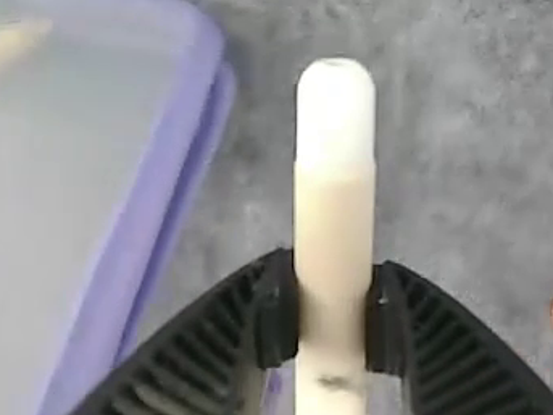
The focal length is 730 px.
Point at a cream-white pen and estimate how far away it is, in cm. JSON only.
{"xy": [334, 162], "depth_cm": 11.4}
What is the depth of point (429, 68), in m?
0.23
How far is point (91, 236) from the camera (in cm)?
24.4
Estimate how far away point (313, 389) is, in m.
0.13
